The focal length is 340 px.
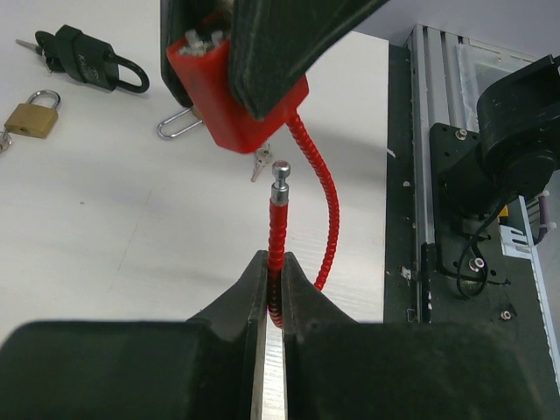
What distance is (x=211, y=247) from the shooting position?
1.030 ft

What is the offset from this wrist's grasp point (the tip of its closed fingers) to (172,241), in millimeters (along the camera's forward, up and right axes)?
(161, -6, -96)

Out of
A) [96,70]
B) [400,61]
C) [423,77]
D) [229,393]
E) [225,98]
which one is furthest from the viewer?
[400,61]

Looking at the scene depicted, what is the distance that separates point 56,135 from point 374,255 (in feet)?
1.124

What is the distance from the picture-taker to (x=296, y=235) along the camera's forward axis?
1.093 ft

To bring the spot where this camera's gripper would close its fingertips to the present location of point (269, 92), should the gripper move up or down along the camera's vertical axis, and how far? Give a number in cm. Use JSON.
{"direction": "up", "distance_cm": 4.8}

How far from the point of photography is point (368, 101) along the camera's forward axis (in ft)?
1.438

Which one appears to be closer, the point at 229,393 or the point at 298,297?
the point at 229,393

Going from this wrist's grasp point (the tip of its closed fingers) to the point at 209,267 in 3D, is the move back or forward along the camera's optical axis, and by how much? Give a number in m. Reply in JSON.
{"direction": "forward", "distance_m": 0.156}

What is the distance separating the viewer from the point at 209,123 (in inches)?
3.60

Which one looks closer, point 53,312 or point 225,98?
point 225,98

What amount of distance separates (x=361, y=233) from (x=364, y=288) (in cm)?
5.7

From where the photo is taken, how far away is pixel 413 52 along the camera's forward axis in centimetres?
52.2

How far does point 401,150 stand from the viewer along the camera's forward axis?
0.431 metres

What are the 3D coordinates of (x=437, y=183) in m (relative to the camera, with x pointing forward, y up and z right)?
(0.381, 0.035, 0.174)

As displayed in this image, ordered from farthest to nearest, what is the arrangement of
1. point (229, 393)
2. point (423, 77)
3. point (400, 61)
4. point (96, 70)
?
point (400, 61)
point (423, 77)
point (96, 70)
point (229, 393)

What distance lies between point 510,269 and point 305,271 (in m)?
0.217

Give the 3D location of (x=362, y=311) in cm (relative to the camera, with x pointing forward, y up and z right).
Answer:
(30.9, -8.8, 7.3)

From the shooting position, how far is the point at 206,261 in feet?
1.007

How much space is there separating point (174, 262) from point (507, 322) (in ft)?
1.042

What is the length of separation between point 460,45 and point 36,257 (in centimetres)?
61.8

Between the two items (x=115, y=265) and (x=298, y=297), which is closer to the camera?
(x=298, y=297)

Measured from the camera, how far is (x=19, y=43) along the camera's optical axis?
1.265ft

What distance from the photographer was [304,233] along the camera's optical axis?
33.6 centimetres

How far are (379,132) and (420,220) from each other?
118mm

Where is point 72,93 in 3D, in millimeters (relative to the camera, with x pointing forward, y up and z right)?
(369, 133, -230)

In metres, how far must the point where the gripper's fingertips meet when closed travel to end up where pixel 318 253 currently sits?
0.184
